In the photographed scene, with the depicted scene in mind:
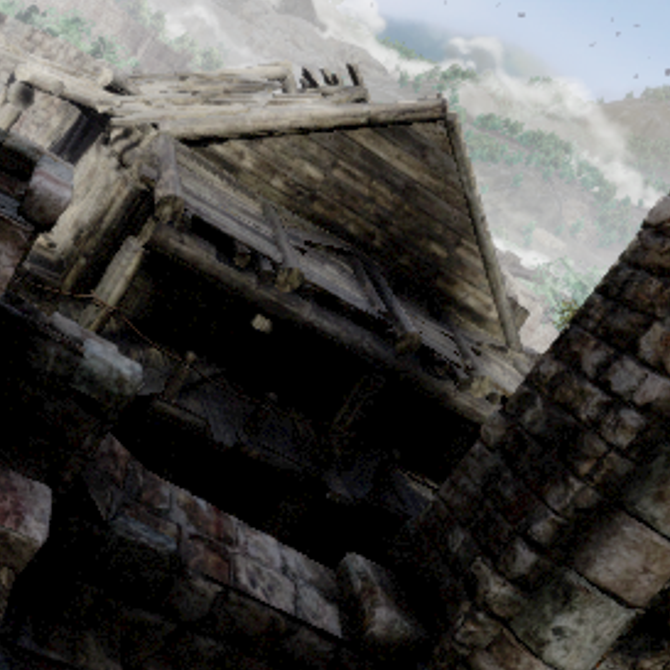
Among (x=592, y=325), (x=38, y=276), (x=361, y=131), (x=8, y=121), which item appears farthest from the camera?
(x=8, y=121)

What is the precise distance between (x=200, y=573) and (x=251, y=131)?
29.0 feet

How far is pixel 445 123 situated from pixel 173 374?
6844 millimetres

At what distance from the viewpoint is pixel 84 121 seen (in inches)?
782

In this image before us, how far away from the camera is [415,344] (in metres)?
13.2

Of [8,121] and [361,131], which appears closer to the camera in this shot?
[361,131]

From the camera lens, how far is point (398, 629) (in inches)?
275

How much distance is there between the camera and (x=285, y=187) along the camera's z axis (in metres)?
14.1

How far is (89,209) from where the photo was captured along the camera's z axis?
1397 centimetres

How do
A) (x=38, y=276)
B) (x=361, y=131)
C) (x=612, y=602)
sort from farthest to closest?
(x=361, y=131), (x=38, y=276), (x=612, y=602)

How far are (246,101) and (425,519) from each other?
9760 mm

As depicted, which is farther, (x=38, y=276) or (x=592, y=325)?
(x=38, y=276)

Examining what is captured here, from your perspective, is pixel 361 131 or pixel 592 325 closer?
pixel 592 325

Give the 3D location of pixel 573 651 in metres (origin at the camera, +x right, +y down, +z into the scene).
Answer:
(1.70, 2.38, 6.83)

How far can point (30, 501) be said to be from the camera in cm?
476

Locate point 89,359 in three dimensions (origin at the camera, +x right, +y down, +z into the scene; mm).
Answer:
(-1684, 160, 5139)

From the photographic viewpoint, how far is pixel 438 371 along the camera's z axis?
1395 centimetres

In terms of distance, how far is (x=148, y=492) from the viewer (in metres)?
6.55

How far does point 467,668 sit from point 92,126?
50.9 ft

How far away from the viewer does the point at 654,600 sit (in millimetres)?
7352

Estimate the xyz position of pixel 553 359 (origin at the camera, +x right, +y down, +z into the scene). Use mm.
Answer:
(1810, 167, 7610)

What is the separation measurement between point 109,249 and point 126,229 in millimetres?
448

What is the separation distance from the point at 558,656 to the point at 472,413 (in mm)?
7615
